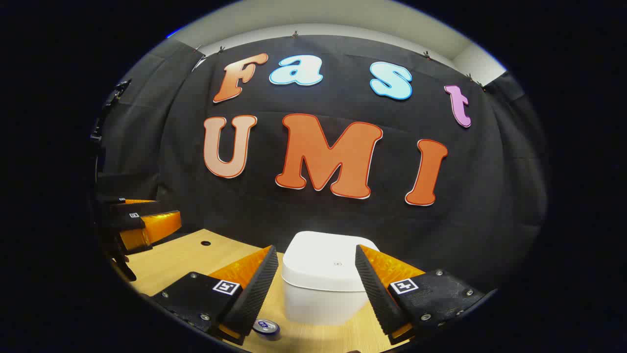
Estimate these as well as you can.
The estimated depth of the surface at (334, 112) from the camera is 49.3 cm.
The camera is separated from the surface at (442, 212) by 51.2 cm.
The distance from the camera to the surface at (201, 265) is 39.3 cm.
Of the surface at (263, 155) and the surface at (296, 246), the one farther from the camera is the surface at (263, 155).
